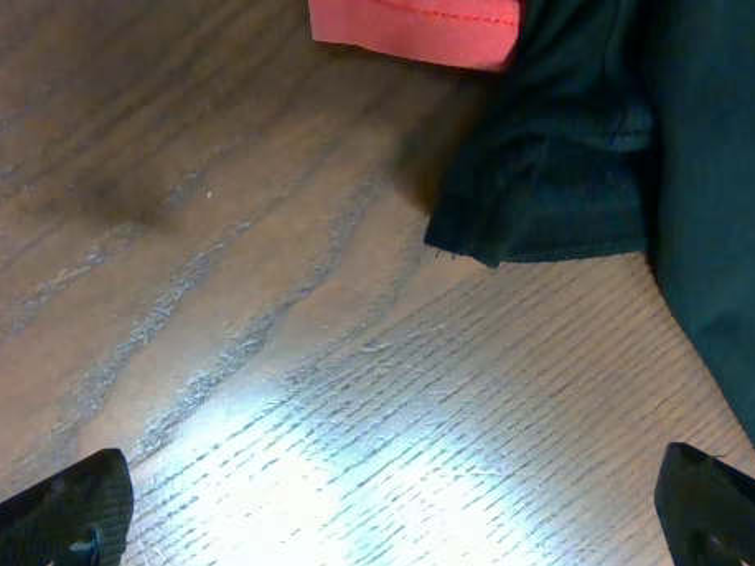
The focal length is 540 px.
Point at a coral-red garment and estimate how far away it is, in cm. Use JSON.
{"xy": [444, 32], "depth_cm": 14.0}
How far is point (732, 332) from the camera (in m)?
0.18
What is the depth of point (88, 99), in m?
0.14
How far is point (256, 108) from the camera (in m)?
0.15
